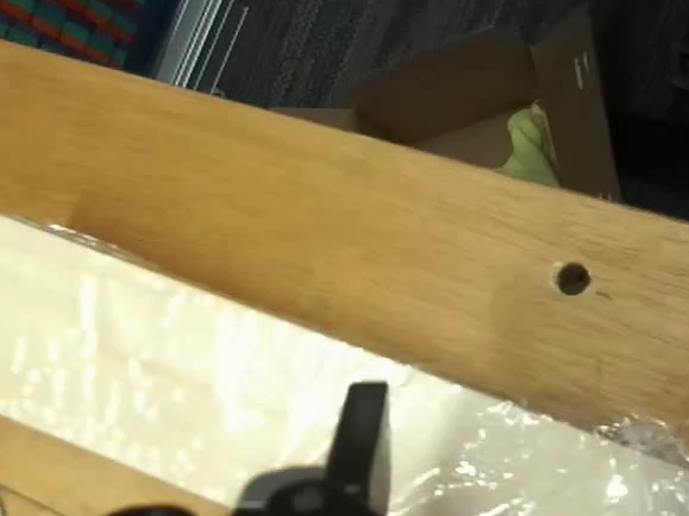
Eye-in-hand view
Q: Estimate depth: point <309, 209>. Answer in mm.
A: The depth is 272 millimetres.
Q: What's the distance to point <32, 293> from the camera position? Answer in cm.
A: Point <32, 293> sits about 25.7 centimetres away.
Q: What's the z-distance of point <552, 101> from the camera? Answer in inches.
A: It's about 39.2 inches away.
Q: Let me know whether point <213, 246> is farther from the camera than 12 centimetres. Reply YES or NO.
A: YES.
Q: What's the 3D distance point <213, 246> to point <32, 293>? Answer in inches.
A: Looks like 2.1 inches.
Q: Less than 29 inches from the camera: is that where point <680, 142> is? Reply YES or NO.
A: NO.
